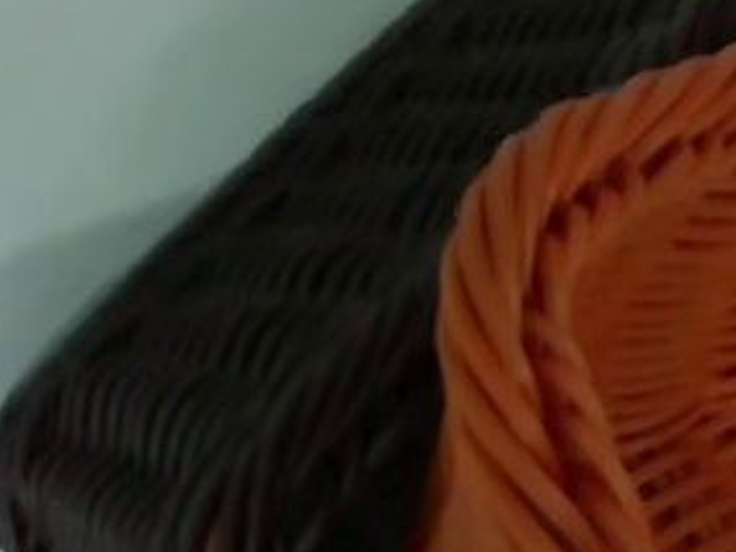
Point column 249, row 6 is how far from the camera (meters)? 0.309
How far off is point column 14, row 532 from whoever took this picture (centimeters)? 28.3
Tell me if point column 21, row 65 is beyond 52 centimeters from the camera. no
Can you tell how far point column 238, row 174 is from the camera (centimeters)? 31.4
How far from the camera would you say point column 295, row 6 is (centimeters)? 31.7
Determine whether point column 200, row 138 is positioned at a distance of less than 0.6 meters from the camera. yes
